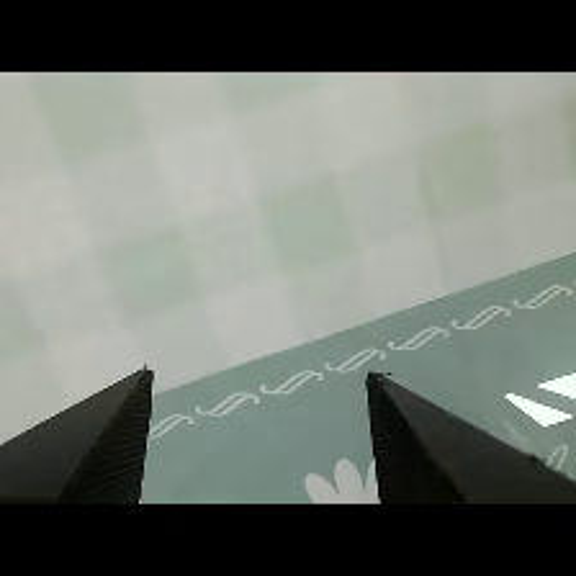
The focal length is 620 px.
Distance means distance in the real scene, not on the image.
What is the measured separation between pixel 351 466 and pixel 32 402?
163mm

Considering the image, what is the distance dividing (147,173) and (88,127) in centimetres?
3.1

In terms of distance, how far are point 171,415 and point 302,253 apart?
0.334 ft

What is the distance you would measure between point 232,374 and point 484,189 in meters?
0.151

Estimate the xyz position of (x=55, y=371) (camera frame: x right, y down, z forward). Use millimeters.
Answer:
(-100, 35, 289)

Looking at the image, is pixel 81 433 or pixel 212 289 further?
pixel 212 289

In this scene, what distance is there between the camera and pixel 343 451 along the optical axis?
321 mm

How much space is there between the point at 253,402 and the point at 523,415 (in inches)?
5.74

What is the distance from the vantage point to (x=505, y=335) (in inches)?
12.46

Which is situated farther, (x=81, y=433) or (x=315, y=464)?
(x=315, y=464)

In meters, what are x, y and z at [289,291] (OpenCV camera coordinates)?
(0.010, -0.003, 0.295)

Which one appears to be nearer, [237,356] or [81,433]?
[81,433]

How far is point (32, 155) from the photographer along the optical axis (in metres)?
0.262

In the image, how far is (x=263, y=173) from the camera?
0.917ft

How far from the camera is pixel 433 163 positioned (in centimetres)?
29.0

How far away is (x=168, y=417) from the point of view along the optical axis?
30.3 centimetres

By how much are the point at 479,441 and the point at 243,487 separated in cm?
25.0

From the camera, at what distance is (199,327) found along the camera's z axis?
0.293 m

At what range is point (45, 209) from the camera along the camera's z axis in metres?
0.269

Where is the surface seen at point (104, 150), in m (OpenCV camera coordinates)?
(-0.071, -0.064, 0.266)

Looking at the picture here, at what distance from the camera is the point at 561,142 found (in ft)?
0.976
